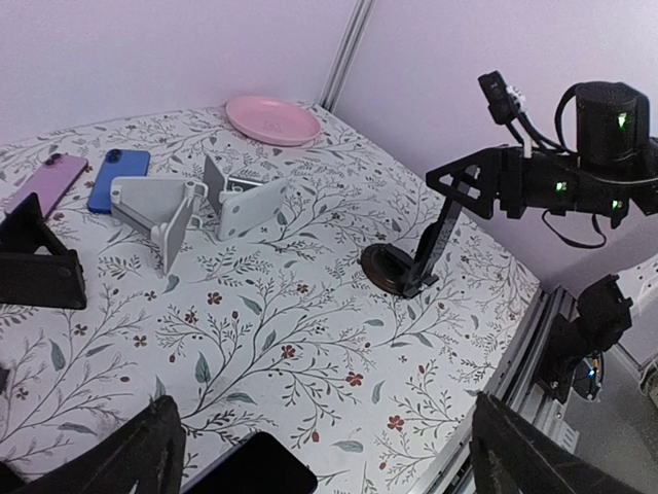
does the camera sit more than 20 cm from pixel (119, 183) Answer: Yep.
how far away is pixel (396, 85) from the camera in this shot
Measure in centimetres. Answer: 76.3 cm.
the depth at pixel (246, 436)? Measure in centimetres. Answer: 26.2 cm.
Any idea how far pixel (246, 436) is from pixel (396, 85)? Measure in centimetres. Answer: 76.9 cm.
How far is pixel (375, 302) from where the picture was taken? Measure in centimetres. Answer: 43.0 cm.
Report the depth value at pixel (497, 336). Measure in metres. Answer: 0.454 m.
